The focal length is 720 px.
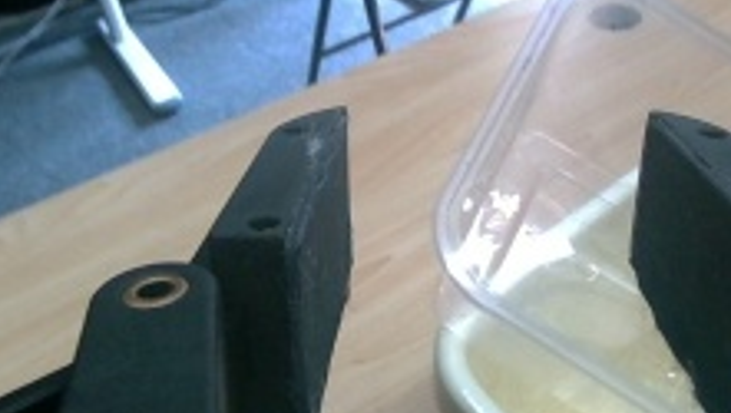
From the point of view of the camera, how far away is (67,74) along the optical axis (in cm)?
180.7

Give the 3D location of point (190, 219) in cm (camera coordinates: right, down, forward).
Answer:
(-11.2, 0.8, 47.9)

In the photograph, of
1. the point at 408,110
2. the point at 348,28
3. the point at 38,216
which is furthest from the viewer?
the point at 348,28

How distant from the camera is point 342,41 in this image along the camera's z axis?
1666 millimetres

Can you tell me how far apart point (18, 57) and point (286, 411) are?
6.753 feet

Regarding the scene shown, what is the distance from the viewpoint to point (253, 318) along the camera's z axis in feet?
0.255

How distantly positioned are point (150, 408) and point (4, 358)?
1.331 ft

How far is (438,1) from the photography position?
176.3cm

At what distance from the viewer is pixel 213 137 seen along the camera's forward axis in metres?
0.541

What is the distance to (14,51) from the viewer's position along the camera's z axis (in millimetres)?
1866

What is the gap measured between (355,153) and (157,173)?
5.52 inches

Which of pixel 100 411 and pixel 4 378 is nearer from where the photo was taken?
pixel 100 411

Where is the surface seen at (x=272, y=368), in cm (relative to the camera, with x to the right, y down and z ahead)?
(-1.0, 1.7, 8.0)

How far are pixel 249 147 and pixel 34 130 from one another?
130.1cm

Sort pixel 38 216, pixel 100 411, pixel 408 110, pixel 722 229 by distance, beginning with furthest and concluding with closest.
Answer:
pixel 408 110 → pixel 38 216 → pixel 722 229 → pixel 100 411

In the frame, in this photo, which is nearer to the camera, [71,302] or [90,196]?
[71,302]

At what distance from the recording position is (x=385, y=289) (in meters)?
0.416

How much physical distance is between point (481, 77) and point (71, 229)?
0.315 m

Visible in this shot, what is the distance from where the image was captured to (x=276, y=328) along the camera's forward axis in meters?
0.078

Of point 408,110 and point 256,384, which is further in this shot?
point 408,110

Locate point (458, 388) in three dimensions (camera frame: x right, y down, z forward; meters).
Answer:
(0.026, 0.050, 0.200)

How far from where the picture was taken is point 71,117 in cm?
167.0

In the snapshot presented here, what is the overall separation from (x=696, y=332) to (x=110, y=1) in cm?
186.9
